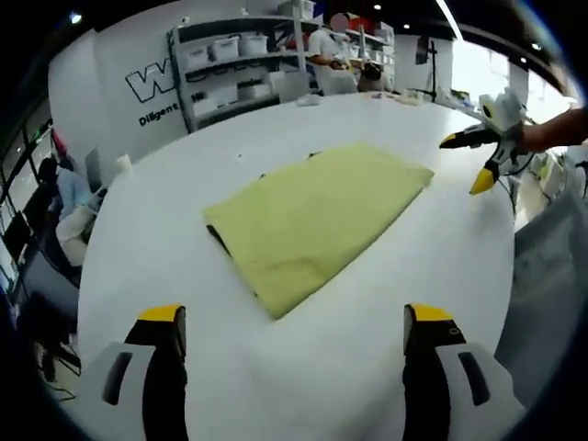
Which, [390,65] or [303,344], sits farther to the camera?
[390,65]

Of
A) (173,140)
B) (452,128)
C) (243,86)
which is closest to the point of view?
(452,128)

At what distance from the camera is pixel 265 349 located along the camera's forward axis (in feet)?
0.462

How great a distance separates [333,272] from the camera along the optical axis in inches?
7.57

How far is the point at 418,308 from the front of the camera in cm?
8.8

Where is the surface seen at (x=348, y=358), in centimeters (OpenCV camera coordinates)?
(4.2, 11.5, 12.8)

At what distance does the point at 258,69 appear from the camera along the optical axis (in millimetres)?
2210

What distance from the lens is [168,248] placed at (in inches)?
9.48

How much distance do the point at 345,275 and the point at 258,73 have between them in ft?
10.149

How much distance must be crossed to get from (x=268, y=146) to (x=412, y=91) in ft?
5.968

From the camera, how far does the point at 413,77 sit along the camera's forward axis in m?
3.057

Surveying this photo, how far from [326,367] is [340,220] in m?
0.173

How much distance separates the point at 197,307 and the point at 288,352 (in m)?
0.107

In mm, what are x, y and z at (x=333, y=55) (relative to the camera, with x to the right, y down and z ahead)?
(302, -1369, 1176)

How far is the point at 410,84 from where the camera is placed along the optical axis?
3.208m

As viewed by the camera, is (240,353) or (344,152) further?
(344,152)

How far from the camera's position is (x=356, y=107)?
80.4cm

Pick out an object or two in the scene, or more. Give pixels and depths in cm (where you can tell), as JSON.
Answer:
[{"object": "template", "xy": [218, 239], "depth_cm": 24.6}, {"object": "yellow-green garment", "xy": [311, 220], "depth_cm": 24.8}, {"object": "white round table", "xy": [404, 266], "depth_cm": 18.6}, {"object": "person", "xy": [327, 45]}]
